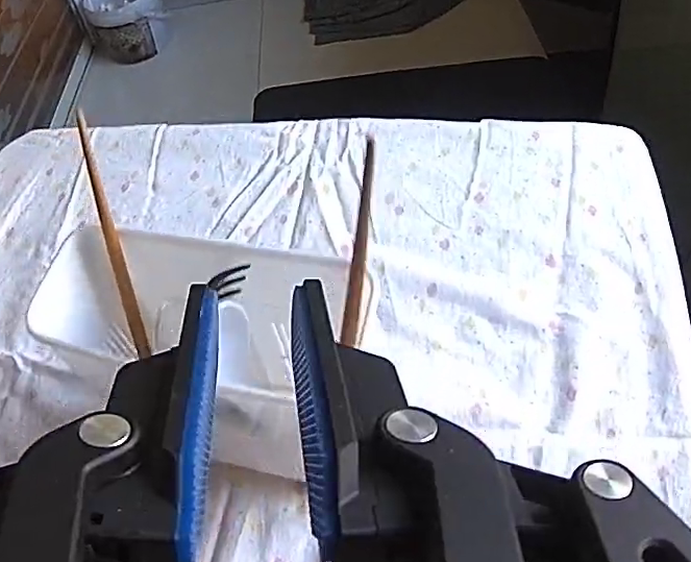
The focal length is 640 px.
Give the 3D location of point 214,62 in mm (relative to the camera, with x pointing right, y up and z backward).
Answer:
(-372, 623, -1734)

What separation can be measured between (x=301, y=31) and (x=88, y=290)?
1.660 meters

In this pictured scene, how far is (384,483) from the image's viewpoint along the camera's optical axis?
8.3 centimetres

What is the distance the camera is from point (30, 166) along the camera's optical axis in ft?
1.764

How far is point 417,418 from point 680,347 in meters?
0.360

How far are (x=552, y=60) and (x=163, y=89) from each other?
1.060 m

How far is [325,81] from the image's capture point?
163.4 centimetres

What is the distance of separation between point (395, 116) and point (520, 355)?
1.206 meters

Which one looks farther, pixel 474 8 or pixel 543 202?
pixel 474 8

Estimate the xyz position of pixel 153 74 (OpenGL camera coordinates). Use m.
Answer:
(-0.552, 0.591, -1.729)

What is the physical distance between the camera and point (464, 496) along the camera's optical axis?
74mm

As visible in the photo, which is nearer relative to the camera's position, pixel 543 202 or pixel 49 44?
pixel 543 202

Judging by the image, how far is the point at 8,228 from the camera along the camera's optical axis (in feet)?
1.632

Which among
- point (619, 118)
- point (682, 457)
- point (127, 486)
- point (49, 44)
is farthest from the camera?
point (49, 44)

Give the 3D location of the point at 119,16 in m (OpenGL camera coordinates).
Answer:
(-0.637, 0.743, -1.629)

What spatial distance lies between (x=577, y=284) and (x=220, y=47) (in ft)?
5.247

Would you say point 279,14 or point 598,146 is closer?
point 598,146

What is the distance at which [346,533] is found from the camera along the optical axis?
7.5 cm

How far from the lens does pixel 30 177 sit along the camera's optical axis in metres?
0.530

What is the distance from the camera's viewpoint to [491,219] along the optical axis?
0.456 metres

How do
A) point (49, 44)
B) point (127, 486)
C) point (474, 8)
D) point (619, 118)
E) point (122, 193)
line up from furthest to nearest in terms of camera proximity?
1. point (474, 8)
2. point (49, 44)
3. point (619, 118)
4. point (122, 193)
5. point (127, 486)

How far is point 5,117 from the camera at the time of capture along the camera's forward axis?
1.343m

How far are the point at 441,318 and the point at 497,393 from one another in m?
0.064
